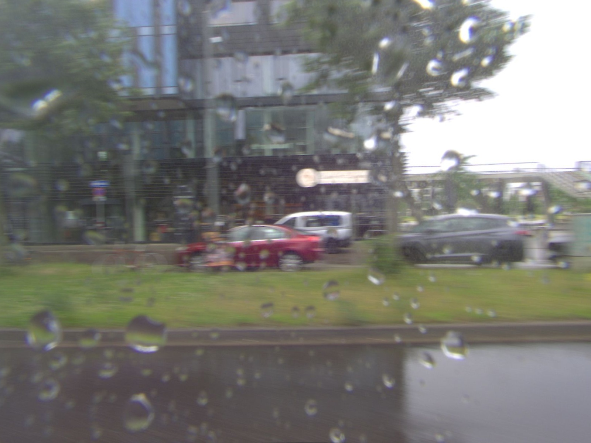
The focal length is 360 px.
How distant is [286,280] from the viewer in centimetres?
818

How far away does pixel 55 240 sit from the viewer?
84.2ft

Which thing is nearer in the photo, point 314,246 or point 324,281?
point 324,281

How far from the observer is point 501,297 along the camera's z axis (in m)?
5.82

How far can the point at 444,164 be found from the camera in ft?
128

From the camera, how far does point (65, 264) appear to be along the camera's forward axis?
41.5ft

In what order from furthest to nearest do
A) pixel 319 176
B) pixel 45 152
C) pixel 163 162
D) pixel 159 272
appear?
1. pixel 45 152
2. pixel 163 162
3. pixel 319 176
4. pixel 159 272

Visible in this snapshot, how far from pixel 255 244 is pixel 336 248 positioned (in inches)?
235

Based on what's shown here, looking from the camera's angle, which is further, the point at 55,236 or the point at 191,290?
the point at 55,236

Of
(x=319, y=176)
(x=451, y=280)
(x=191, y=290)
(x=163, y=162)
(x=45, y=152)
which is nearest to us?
(x=191, y=290)

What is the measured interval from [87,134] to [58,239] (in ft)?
59.8

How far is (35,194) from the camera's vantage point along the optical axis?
79.3 ft

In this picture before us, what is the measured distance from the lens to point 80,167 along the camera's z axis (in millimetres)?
23405

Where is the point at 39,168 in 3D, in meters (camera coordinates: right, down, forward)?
(-16.95, -3.34, 24.55)

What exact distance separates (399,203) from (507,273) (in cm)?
293

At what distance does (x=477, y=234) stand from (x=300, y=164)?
13.3m

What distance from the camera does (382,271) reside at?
24.5 feet

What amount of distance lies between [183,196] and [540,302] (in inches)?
780

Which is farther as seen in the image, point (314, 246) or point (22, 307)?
point (314, 246)

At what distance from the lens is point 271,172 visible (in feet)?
73.3

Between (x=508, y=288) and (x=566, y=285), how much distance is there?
5.32 ft

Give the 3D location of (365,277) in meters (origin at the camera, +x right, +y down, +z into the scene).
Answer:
(1.59, 1.23, 8.19)

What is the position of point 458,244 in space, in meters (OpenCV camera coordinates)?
(4.59, 0.63, 10.05)
